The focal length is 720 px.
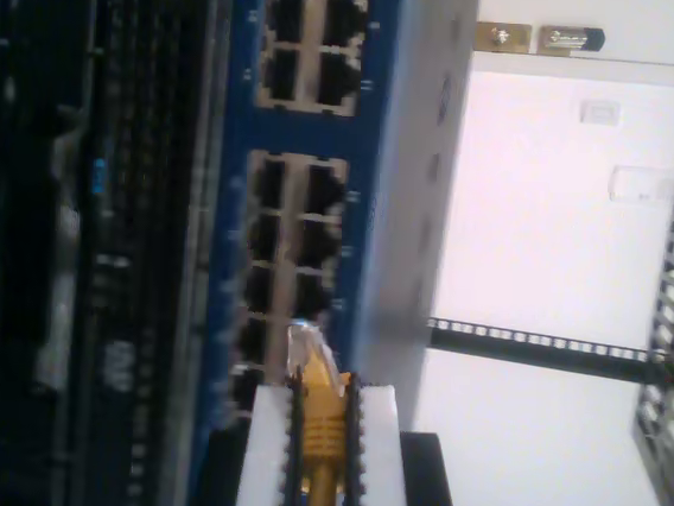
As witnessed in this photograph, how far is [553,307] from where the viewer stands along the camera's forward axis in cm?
297.7

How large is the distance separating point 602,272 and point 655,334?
2568 millimetres

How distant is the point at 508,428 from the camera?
6.692 feet

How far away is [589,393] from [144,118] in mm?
2040

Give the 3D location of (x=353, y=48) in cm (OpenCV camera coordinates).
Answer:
(0.4, -5.0, 17.8)

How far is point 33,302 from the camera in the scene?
19.2cm

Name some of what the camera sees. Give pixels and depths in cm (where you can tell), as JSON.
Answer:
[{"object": "blue switch", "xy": [400, 143], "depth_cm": 19.8}, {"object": "yellow-orange cable", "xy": [320, 441]}]

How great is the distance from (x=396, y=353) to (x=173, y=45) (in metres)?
0.141

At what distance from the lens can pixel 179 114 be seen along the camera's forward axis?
0.180 m

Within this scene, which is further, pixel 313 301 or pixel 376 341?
pixel 376 341

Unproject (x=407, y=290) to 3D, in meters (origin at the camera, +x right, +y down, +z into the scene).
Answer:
(0.027, 0.014, 0.271)

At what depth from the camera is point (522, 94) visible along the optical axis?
310.1 centimetres

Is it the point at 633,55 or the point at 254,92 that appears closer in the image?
the point at 254,92

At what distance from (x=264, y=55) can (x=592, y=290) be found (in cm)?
299.2

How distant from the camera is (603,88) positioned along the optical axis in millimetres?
3015

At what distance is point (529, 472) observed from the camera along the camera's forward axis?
2.001 metres

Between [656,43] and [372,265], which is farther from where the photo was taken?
[656,43]

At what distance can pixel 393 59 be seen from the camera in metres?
0.176
